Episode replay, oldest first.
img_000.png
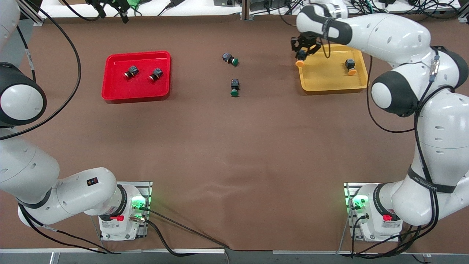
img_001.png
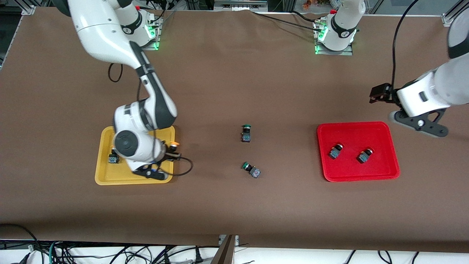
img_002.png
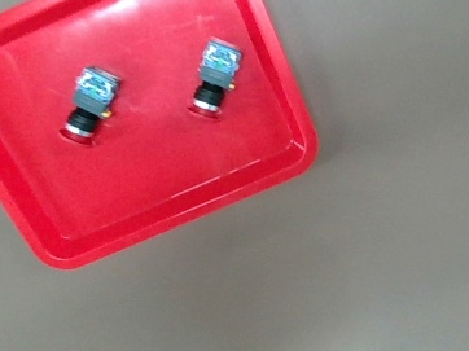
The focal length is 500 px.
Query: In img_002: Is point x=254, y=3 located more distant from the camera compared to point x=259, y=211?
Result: No.
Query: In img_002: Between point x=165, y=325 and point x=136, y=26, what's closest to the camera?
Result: point x=136, y=26
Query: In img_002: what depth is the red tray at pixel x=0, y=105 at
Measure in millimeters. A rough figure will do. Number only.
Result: 532
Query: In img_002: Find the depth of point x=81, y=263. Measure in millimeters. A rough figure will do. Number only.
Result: 566
